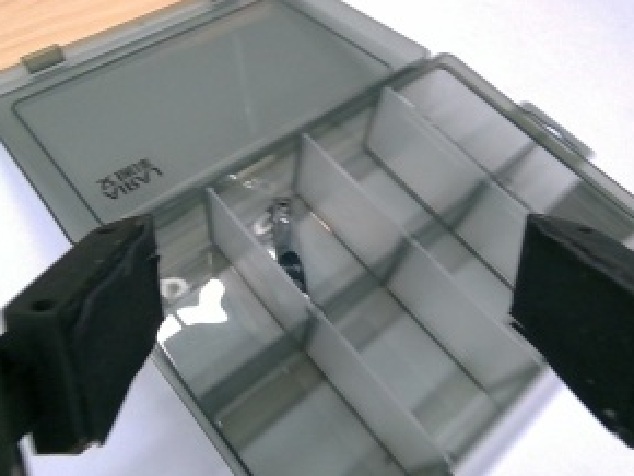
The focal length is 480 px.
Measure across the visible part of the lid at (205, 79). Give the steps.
Physical span: about 19.9 cm
Opposite edges: (20, 164), (354, 11)
Span in the image = sqrt((354 - 20)^2 + (164 - 11)^2) = 367 px
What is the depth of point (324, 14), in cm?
28.5
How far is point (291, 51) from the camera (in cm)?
27.1
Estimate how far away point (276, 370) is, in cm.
18.8
